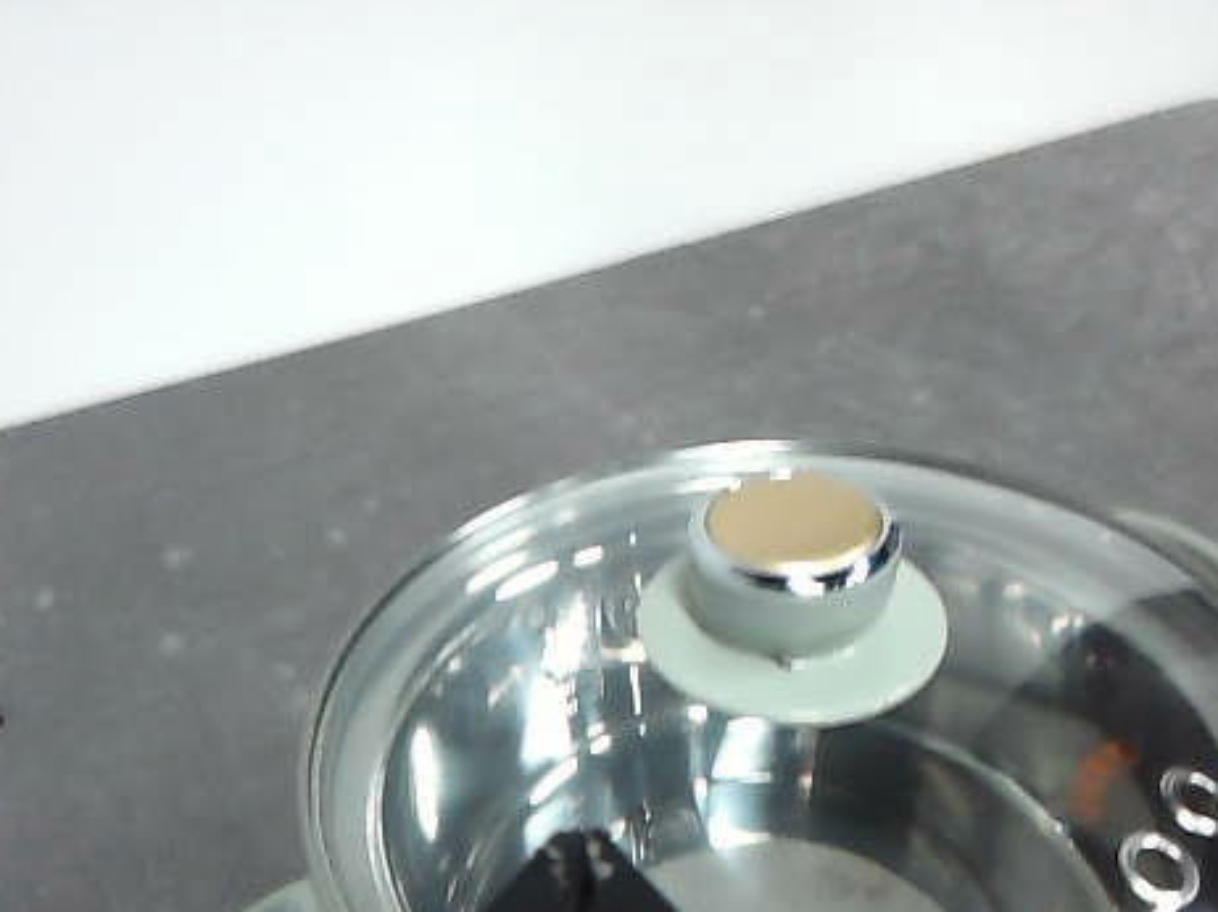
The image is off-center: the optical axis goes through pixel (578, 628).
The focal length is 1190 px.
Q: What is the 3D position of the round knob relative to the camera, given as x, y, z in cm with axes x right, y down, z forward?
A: (4.6, -1.7, 25.0)
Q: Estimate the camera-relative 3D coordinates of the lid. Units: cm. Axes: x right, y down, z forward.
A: (12.2, 4.7, 35.7)
